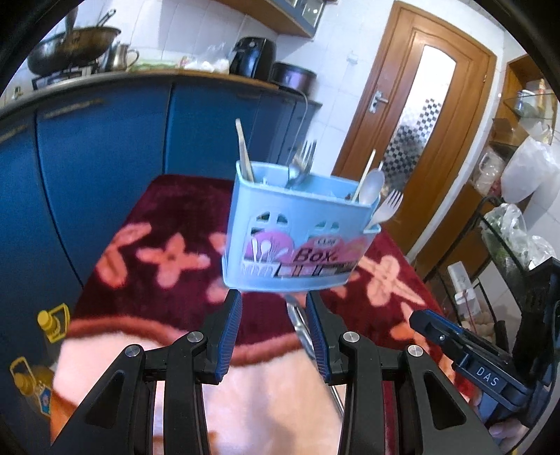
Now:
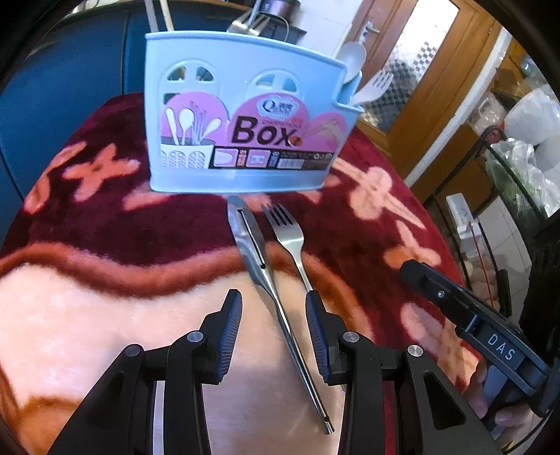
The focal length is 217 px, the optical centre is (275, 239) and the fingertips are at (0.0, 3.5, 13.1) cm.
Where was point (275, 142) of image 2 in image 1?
[320, 260]
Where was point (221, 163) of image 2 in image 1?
[283, 273]
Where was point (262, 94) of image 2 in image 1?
[318, 236]
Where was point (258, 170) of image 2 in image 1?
[306, 277]
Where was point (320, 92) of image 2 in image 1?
[353, 227]
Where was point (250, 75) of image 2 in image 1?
[312, 222]
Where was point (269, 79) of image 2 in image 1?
[323, 223]
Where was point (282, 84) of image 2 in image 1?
[331, 226]
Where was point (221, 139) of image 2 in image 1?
[286, 260]
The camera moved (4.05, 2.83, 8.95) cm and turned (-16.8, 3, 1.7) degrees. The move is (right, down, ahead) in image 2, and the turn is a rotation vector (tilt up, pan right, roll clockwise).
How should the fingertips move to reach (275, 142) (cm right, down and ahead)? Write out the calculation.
In image 1: (320, 260)
Lens distortion: too large to triangulate
Depth by eye ≈ 16.6 cm
Right of the camera ≈ 0.0 cm
Down from the camera ≈ -8.0 cm
From the fingertips = (right, down, depth) - fingertips = (0.0, -8.0, 16.6) - (0.0, 3.5, 13.1) = (0.0, -11.5, 3.5) cm
If I closed now, would that point be between the fingertips? no
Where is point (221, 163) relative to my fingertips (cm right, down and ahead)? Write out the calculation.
In image 1: (283, 273)
Lens distortion: small
Without the rotation = (283, 273) rotated by (16.8, -3, -1.7) degrees = (272, 209)
Disparity in x = 272 - 221 = 51 px
Pixels from centre = 272 - 275 = -3 px
Depth = (focal length * move right - pixels from centre * move ahead) / disparity = (217 * 4.05 - (-3) * 8.95) / 51 = (878.85 - (-26.85)) / 51 = 905.7 / 51 = 17.8 cm
Right of the camera ≈ -4.8 cm
Down from the camera ≈ -6.7 cm
From the fingertips = (right, down, depth) - fingertips = (-4.8, -6.7, 17.8) - (0.0, 3.5, 13.1) = (-4.8, -10.2, 4.7) cm
If I closed now, would that point be between the fingertips? no
